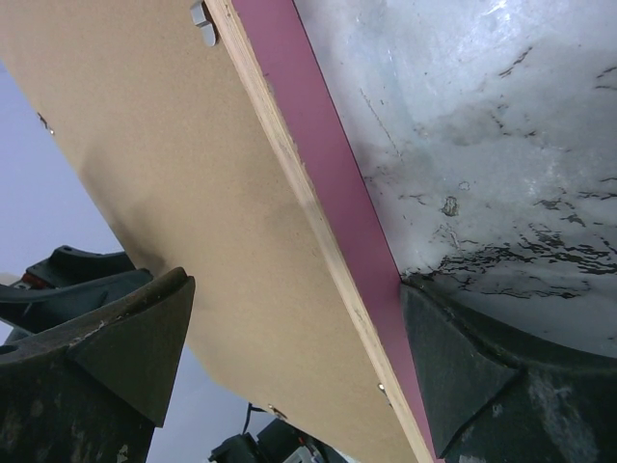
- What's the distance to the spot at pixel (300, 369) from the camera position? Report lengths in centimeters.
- The camera is 25.0cm from the spot at pixel (300, 369).
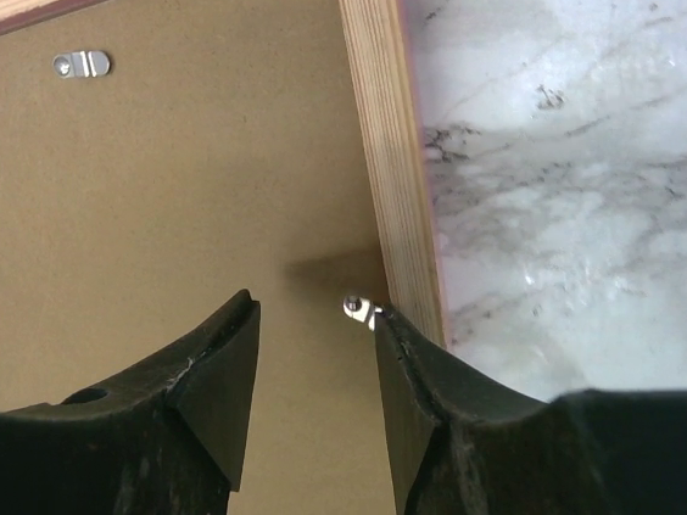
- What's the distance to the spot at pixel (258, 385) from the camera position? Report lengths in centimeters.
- The camera is 19.4cm from the spot at pixel (258, 385).
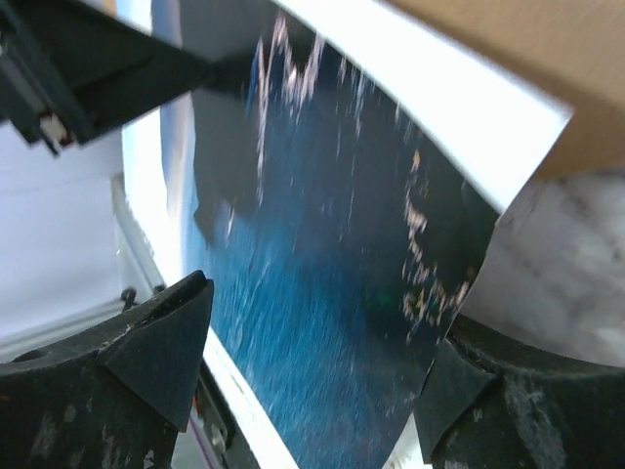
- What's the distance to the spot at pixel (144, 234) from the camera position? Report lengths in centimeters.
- The camera is 47.4cm from the spot at pixel (144, 234).
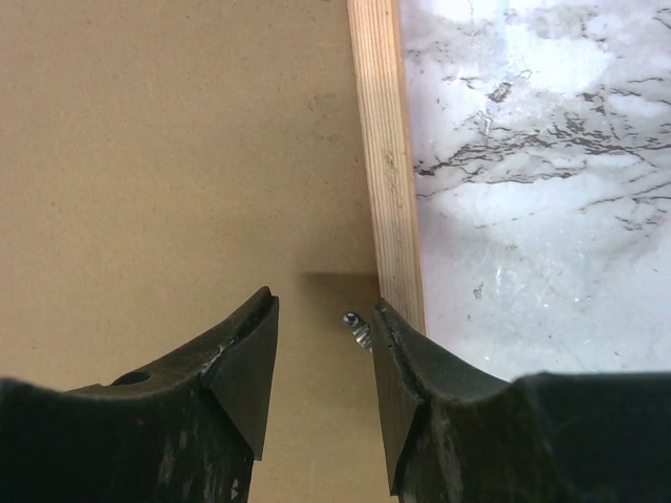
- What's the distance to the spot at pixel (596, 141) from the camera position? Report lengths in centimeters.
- The camera is 14.0cm from the spot at pixel (596, 141).
